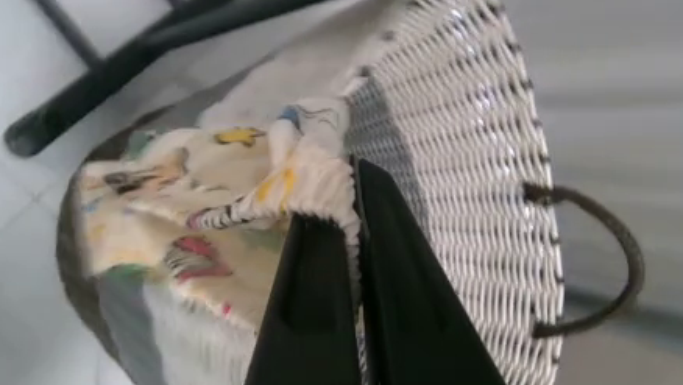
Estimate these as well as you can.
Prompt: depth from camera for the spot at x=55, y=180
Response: About 58.7 cm from the camera.

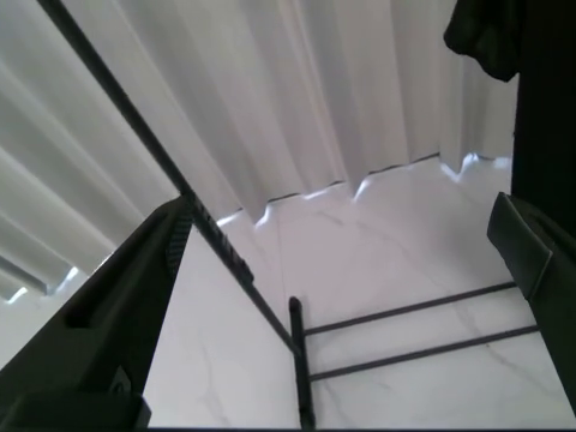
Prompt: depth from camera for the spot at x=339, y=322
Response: About 122.5 cm from the camera.

